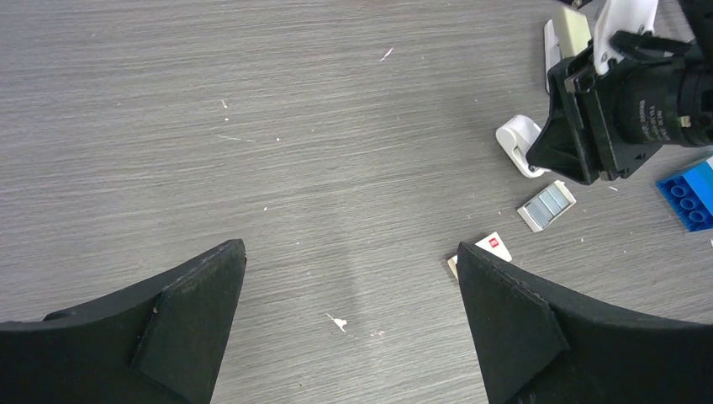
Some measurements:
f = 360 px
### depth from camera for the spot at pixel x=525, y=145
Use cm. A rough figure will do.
36 centimeters

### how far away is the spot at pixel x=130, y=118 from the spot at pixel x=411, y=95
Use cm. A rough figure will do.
29 centimeters

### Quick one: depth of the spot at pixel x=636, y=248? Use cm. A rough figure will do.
39 centimeters

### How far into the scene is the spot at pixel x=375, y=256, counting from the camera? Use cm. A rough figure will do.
35 centimeters

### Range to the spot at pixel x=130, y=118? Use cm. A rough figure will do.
35 centimeters

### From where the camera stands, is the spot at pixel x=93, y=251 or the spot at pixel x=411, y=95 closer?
the spot at pixel x=93, y=251

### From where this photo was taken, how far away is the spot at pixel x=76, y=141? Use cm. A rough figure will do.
34 centimeters

